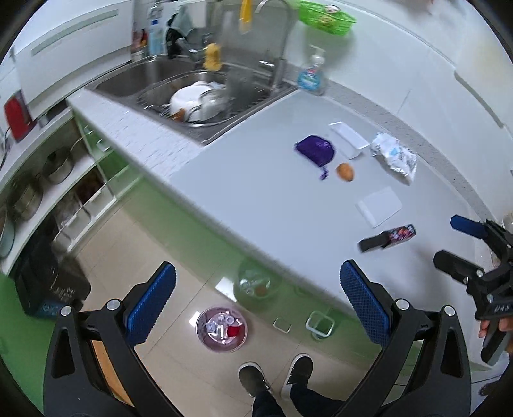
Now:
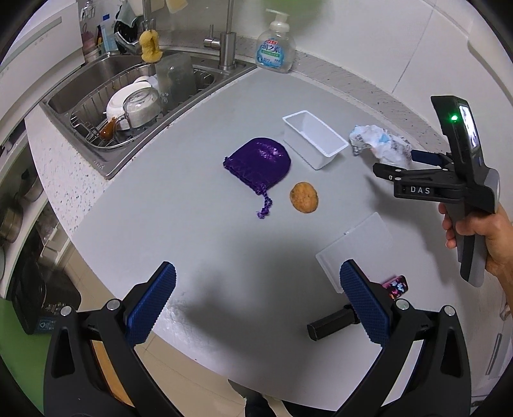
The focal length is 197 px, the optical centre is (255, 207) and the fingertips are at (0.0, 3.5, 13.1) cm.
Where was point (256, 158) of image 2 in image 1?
[315, 146]
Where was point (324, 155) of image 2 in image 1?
[357, 148]
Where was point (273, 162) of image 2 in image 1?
[325, 150]
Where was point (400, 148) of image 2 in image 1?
[404, 158]
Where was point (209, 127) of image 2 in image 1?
[277, 125]
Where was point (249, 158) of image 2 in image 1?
[311, 146]
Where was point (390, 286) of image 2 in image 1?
[402, 227]
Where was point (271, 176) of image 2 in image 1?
[325, 158]
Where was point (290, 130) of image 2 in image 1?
[333, 132]
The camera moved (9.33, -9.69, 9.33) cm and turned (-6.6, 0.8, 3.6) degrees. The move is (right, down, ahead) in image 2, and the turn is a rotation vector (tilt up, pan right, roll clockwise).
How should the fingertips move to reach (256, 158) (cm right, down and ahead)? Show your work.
In image 1: (315, 146)
Lens distortion: too large to triangulate
Depth ≈ 22.3 cm
Right of the camera ≈ 0.1 cm
Down from the camera ≈ -5.7 cm
Offset = (right, down, depth) - fingertips = (0.1, -5.7, 22.3) - (0.0, 3.5, 13.1) = (0.1, -9.2, 9.2) cm
If I closed now, would that point be between the fingertips? no
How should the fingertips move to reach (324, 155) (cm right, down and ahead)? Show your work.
In image 1: (357, 148)
Lens distortion: too large to triangulate
Depth ≈ 21.0 cm
Right of the camera ≈ 7.9 cm
Down from the camera ≈ -6.0 cm
Offset = (right, down, depth) - fingertips = (7.9, -6.0, 21.0) - (0.0, 3.5, 13.1) = (7.9, -9.5, 7.9) cm
If I closed now, would that point be between the fingertips? no
